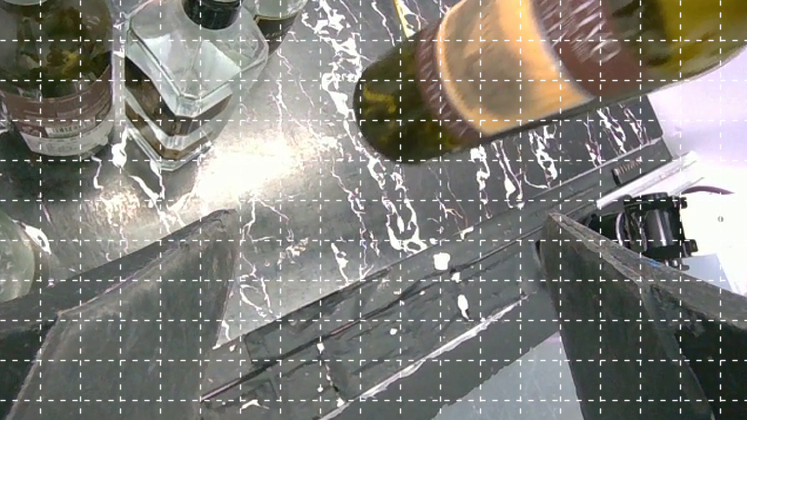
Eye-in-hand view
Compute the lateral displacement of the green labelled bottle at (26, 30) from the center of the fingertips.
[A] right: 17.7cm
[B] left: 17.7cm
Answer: B
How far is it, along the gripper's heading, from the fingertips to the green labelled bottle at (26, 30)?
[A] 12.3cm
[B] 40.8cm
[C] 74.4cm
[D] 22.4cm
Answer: A
